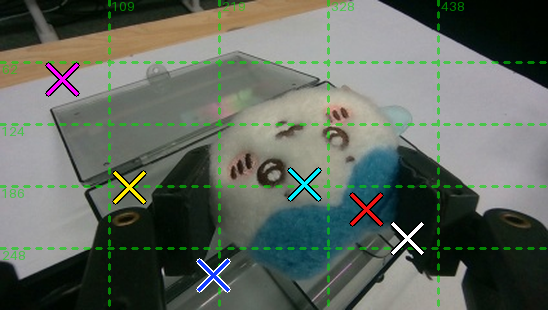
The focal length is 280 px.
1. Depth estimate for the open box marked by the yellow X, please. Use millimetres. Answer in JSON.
{"answer_mm": 186}
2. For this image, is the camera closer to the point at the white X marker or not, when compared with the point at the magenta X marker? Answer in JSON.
{"answer": true}
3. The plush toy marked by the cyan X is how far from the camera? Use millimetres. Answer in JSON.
{"answer_mm": 69}
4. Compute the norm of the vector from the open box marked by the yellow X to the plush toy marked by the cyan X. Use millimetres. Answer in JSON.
{"answer_mm": 157}
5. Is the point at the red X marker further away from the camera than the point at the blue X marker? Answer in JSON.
{"answer": false}
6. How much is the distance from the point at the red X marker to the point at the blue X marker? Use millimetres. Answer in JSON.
{"answer_mm": 120}
